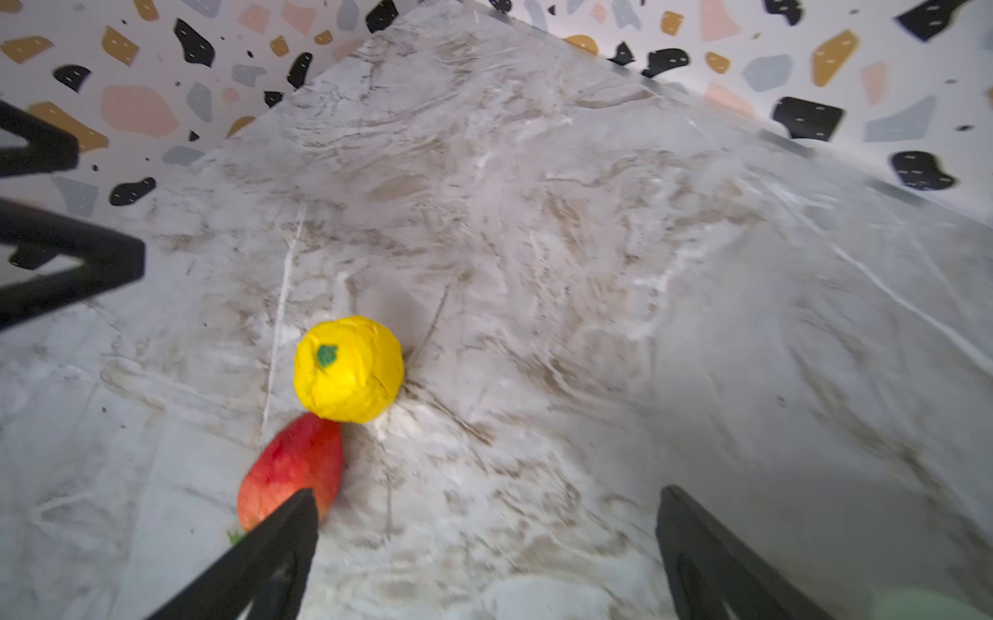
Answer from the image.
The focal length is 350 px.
Input: In the camera view, which horizontal direction from the gripper is the round yellow fruit seen at (349,358) in?
A) left B) right
Output: A
Input: In image coordinates, must the round yellow fruit seen at (349,358) move up or down to reach the red strawberry-like fruit seen at (298,463)?
A) up B) down
Output: B
Input: Horizontally, is the gripper on the left of the red strawberry-like fruit seen at (298,463)?
A) Yes B) No
Output: B
